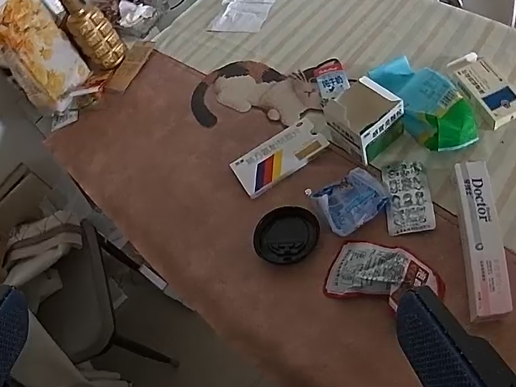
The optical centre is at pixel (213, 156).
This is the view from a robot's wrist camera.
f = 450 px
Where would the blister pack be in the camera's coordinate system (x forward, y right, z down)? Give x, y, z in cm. (55.5, 26.2, 4.9)
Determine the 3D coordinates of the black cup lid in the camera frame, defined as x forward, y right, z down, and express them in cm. (59.2, 9.8, 10.0)
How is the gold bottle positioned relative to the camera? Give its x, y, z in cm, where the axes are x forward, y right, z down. (88.2, -26.4, -28.4)
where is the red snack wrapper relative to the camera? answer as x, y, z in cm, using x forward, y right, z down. (49.6, 20.0, 13.1)
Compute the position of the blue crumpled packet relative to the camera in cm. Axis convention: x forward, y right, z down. (57.1, 17.6, 5.6)
